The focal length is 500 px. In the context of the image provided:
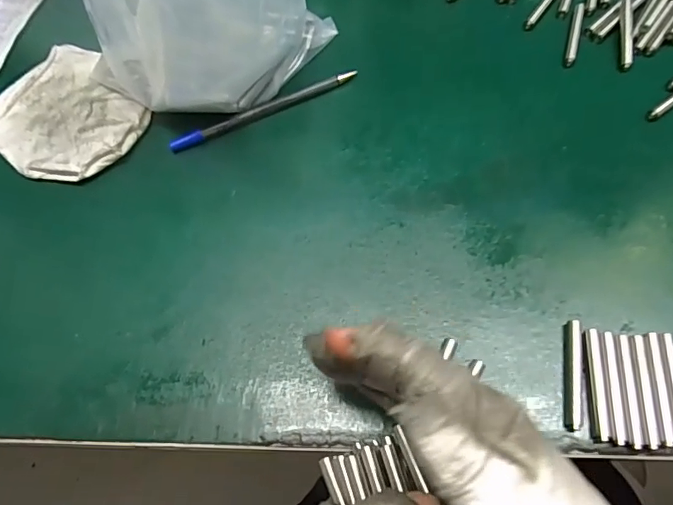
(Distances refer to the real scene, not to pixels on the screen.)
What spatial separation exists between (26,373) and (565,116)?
0.382 meters

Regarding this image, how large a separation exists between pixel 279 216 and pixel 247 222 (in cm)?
2.2

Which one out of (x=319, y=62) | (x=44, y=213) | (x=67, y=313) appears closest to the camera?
(x=67, y=313)

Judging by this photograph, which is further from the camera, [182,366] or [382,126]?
[382,126]

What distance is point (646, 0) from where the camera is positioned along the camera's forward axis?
1.207ft

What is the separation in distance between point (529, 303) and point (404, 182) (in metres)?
0.110

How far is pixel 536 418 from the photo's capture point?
26.0 cm

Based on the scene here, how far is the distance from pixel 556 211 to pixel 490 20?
0.175 m

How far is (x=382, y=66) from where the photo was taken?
377 mm

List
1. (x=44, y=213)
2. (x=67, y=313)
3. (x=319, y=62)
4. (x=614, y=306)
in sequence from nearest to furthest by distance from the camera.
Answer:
(x=614, y=306) < (x=67, y=313) < (x=44, y=213) < (x=319, y=62)

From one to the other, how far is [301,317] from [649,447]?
19.5cm

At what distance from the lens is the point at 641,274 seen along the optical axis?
11.19 inches

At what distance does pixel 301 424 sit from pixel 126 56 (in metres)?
0.252

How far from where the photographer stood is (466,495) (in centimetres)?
15.9

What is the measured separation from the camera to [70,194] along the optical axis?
1.161 feet

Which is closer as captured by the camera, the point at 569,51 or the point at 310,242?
the point at 310,242

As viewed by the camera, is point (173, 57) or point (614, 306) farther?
point (173, 57)

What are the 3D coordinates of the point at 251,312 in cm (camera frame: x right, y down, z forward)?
(-5.1, 3.6, 30.2)

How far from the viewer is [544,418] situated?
25.9 centimetres

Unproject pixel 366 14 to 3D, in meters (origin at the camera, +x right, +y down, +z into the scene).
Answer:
(0.025, -0.192, 0.402)

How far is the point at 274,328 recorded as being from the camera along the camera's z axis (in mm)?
296

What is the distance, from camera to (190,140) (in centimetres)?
35.4

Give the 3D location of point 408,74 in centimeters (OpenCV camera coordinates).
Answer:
(5.4, -13.3, 37.0)
